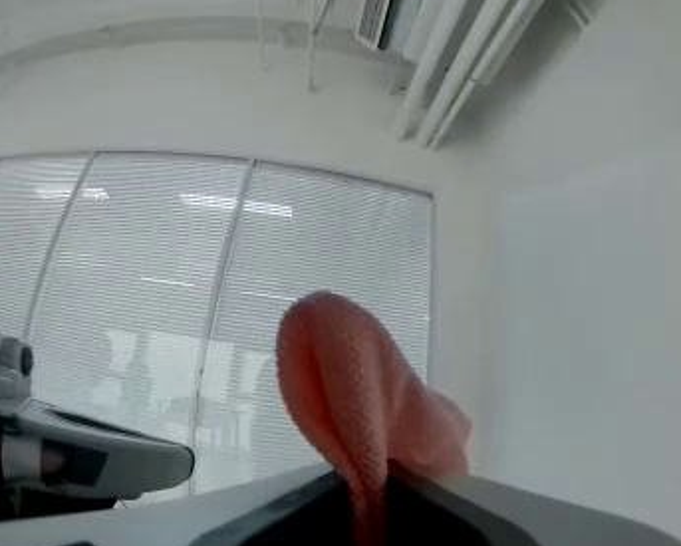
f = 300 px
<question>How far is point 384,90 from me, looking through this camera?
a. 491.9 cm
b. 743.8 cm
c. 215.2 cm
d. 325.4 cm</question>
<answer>c. 215.2 cm</answer>
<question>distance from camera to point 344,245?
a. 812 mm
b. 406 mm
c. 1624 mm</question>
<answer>c. 1624 mm</answer>
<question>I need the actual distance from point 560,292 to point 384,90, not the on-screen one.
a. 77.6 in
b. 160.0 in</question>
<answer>a. 77.6 in</answer>
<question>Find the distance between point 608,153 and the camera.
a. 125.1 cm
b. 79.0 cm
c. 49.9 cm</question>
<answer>b. 79.0 cm</answer>
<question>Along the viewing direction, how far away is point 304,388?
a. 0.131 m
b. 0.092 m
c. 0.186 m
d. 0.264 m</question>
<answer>b. 0.092 m</answer>
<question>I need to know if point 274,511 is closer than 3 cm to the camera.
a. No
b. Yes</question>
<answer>a. No</answer>
